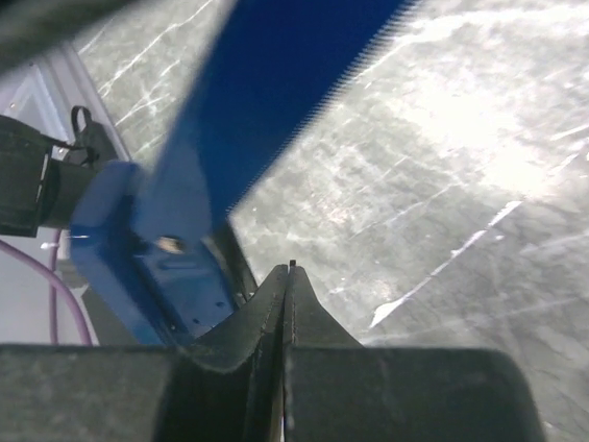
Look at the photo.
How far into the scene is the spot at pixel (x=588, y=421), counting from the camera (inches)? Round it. 7 inches
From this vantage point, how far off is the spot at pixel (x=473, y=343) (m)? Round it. 0.22 metres
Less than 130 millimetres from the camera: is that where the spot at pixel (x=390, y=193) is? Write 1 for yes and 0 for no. 0
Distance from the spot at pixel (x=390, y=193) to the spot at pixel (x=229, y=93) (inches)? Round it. 8 inches
